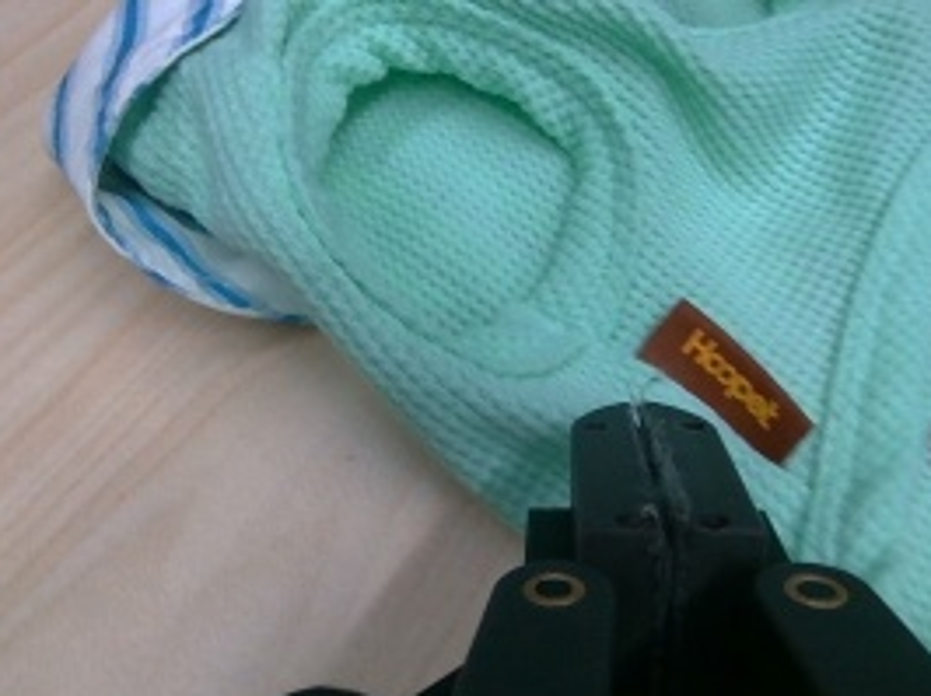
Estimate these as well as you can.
**Question:** How long is the small brown tag, measured along its longest visible side?
**Answer:** around 2.7 cm

**Question:** From this vantage point, how far off is the small brown tag?
**Answer:** around 11.6 cm

